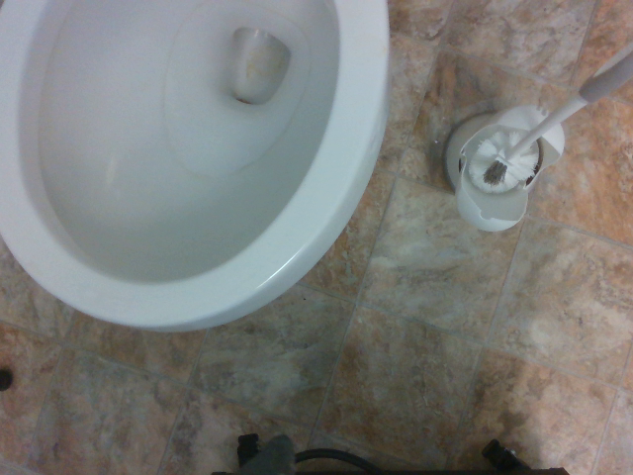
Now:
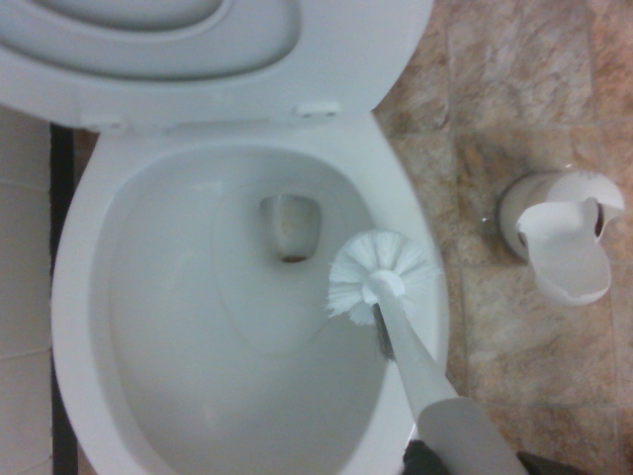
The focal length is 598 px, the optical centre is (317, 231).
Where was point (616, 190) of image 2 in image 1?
[562, 134]
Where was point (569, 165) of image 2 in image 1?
hidden
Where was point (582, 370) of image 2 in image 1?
[465, 303]
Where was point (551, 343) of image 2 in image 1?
[448, 271]
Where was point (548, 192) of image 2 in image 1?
[500, 117]
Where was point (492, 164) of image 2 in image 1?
[462, 91]
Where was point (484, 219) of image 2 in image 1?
[435, 140]
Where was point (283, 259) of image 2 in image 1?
[235, 98]
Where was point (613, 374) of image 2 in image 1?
[491, 316]
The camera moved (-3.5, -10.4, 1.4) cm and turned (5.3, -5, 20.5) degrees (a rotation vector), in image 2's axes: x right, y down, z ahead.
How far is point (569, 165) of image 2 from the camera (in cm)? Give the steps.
Same point in image 1: hidden, so can't triangulate
Depth by eye ≈ 85.1 cm
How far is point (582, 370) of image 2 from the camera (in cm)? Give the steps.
Same point in image 1: (465, 303)
Lens distortion: small
Without the rotation = (465, 303) rotated by (-5.3, 5, -20.5) degrees = (549, 293)
Parallax in y = 293 − 370 = -77 px
Pixels from centre = 293 − 231 = 62 px
Depth = (focal length × move down − pixels from centre × move ahead) ÷ parallax = (598 × (-10.4) − 62 × 1.4) ÷ (-77) = (-6219.2 − 86.8) ÷ (-77) = -6306 ÷ (-77) = 81.9 cm
